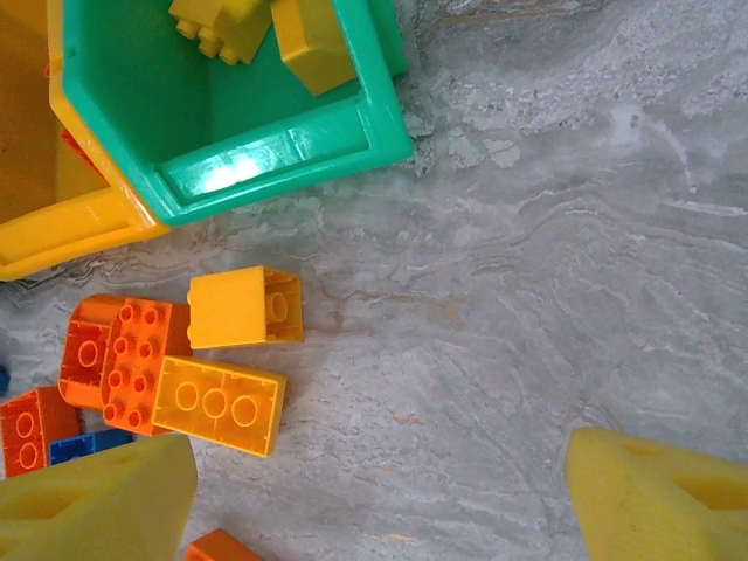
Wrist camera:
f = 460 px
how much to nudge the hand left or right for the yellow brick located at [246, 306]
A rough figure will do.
5 cm left, roughly.

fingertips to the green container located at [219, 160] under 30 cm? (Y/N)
Y

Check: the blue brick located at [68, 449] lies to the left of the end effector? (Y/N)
Y

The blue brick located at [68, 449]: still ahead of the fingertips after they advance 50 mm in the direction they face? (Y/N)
Y

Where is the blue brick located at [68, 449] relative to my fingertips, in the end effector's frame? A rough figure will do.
It's 16 cm left, 10 cm down and 10 cm forward in the gripper's frame.

